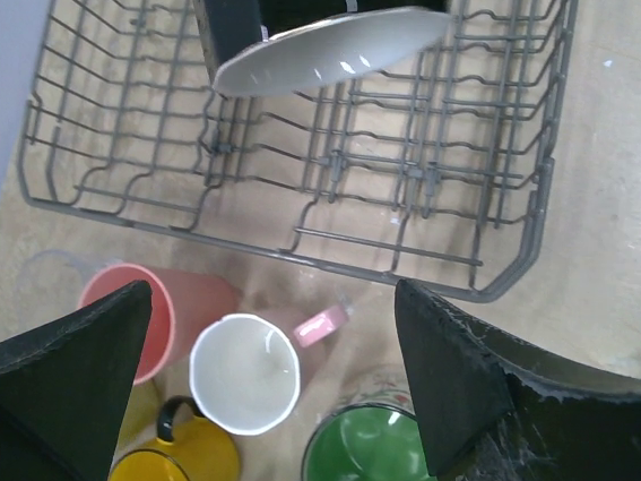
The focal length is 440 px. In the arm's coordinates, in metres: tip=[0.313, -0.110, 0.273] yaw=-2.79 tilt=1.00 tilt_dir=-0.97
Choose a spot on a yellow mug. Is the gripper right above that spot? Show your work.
Yellow mug: at (193, 453)
Going straight down, the gripper lands at: (370, 282)
Error right in the image ~ -0.153 m
Error up in the image ~ -0.144 m
Image right, in the arm's axes = (cos(yaw), sin(yaw)) = (cos(-2.79), sin(-2.79)) = (-0.939, -0.344)
Image up, in the arm's axes = (-sin(yaw), cos(yaw)) = (0.344, -0.939)
Move = error right * image right + error up * image up = -0.153 * (-0.939, -0.344) + (-0.144) * (0.344, -0.939) = (0.094, 0.188) m
Target = tip + move = (0.313, -0.110) + (0.094, 0.188) = (0.407, 0.078) m
Distance to move = sqrt(0.094**2 + 0.188**2) = 0.210 m
Lined up (within 0.02 m)? 0.210 >= 0.02, so no
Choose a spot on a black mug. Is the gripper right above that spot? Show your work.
Black mug: at (296, 16)
Going straight down, the gripper lands at: (370, 282)
Error right in the image ~ 0.021 m (measured in the arm's xy plane; from this camera angle, the point appears left of the landing spot)
Error up in the image ~ 0.074 m
Image right, in the arm's axes = (cos(yaw), sin(yaw)) = (cos(-2.79), sin(-2.79)) = (-0.939, -0.344)
Image up, in the arm's axes = (-sin(yaw), cos(yaw)) = (0.344, -0.939)
Move = error right * image right + error up * image up = 0.021 * (-0.939, -0.344) + 0.074 * (0.344, -0.939) = (0.006, -0.077) m
Target = tip + move = (0.313, -0.110) + (0.006, -0.077) = (0.319, -0.187) m
Distance to move = sqrt(0.006**2 + (-0.077)**2) = 0.077 m
Lined up (within 0.02 m)? 0.077 >= 0.02, so no
